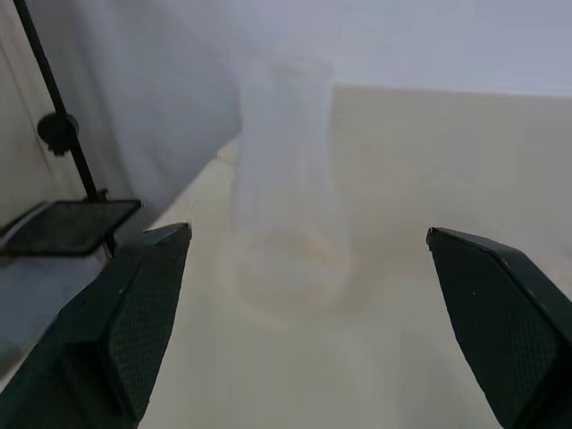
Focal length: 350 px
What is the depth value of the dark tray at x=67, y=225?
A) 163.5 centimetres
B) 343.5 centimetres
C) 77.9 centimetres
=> C
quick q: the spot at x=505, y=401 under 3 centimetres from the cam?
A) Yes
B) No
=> B
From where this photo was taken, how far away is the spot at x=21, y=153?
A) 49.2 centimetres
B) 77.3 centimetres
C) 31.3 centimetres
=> B
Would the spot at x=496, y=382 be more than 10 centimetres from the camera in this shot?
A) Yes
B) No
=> B
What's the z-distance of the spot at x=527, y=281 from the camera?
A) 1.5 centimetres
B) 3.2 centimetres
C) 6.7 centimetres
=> C
